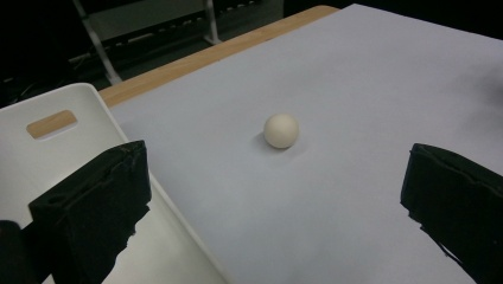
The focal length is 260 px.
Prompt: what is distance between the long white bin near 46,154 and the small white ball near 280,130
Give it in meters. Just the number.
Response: 0.243

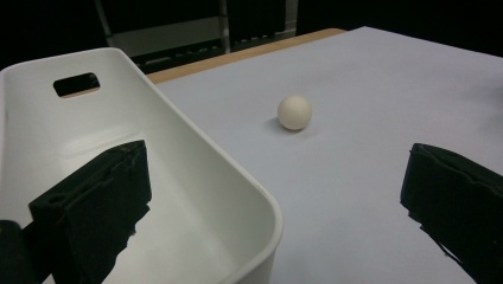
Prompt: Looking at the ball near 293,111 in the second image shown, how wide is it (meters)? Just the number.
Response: 0.039

